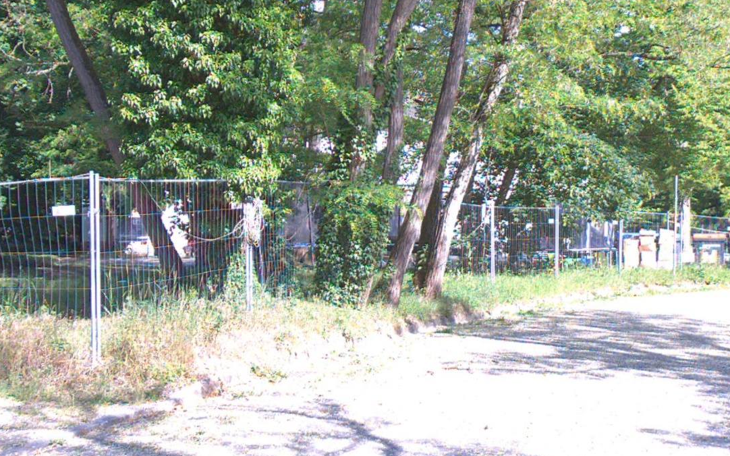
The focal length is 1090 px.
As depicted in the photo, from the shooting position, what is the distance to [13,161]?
1134 inches

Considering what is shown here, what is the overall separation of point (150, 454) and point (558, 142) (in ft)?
67.5

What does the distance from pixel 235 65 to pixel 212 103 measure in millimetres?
594

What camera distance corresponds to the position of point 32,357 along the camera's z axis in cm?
1063

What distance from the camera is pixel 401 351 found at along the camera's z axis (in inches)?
552

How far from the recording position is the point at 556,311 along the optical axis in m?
20.4

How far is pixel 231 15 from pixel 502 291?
1073cm

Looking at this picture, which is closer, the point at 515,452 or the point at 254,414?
the point at 515,452

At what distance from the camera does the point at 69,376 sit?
10585 millimetres

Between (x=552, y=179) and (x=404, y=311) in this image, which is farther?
(x=552, y=179)

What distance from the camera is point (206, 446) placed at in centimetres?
783

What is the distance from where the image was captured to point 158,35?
12729mm

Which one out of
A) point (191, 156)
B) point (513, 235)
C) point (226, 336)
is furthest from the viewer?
point (513, 235)

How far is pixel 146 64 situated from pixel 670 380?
22.7ft

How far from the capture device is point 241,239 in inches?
592

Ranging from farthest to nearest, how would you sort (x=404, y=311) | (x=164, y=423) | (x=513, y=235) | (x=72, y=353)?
1. (x=513, y=235)
2. (x=404, y=311)
3. (x=72, y=353)
4. (x=164, y=423)

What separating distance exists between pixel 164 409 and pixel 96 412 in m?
0.64

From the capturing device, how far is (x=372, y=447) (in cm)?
787

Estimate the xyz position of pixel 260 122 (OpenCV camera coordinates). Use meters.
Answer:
(-1.30, -1.25, 13.49)

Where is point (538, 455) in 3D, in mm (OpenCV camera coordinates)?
(1200, 1501, 7526)

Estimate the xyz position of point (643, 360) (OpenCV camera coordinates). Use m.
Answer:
(3.33, 1.51, 13.01)

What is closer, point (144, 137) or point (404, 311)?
point (144, 137)

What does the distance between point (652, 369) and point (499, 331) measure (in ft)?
14.7
